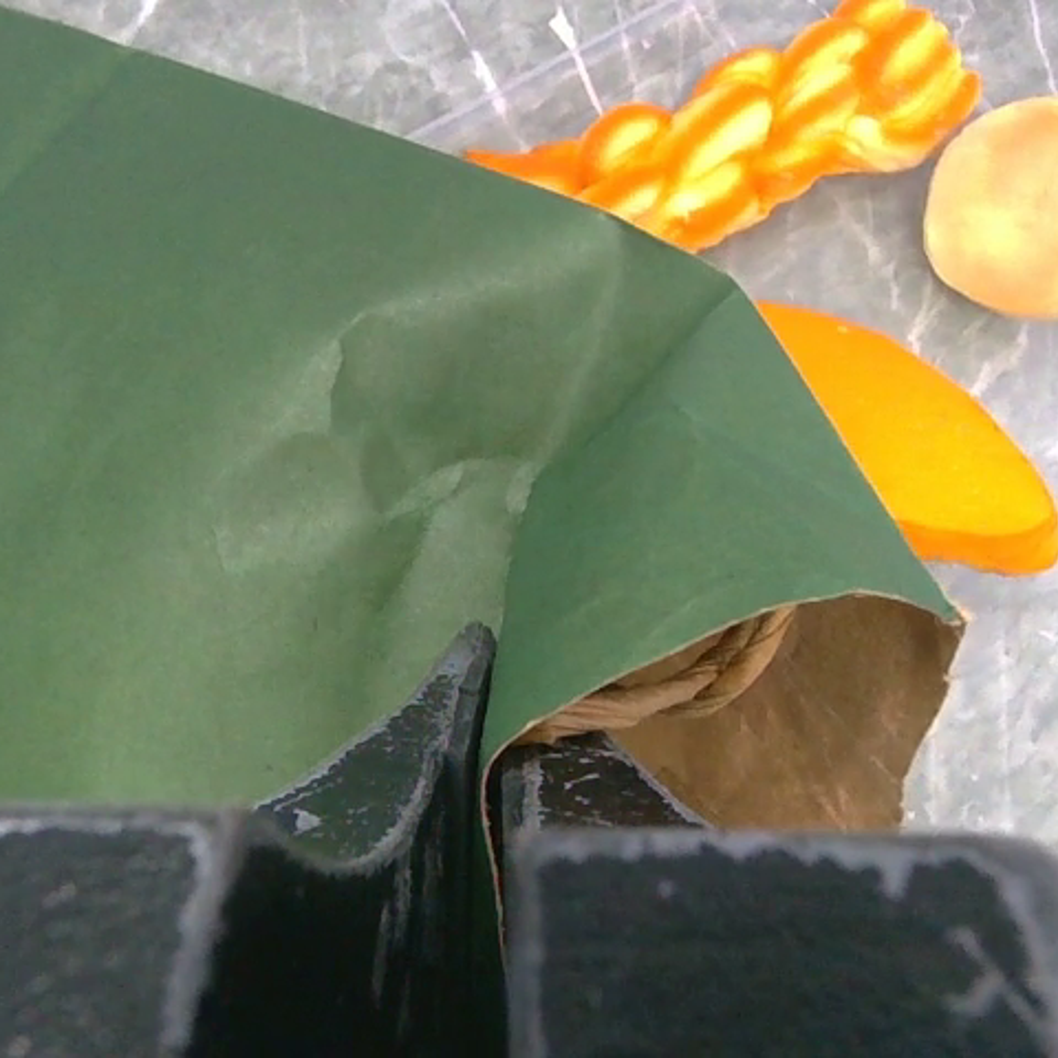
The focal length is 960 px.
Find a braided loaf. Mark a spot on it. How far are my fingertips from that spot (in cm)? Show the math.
Where the fingertips would meet: pixel (504, 646), depth: about 14.9 cm
Braided loaf: pixel (840, 104), depth: about 36.3 cm
Forward = object depth - fingertip depth = 36.3 - 14.9 = 21.4 cm
Right of the fingertips: about 12.0 cm
Down from the fingertips: about -18.2 cm
Straight-line distance = sqrt(forward^2 + right^2 + down^2) = sqrt(21.4^2 + 12.0^2 + (-18.2)^2) = 30.5 cm
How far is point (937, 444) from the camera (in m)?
0.308
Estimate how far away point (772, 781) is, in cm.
15.4
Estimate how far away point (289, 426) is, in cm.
24.1
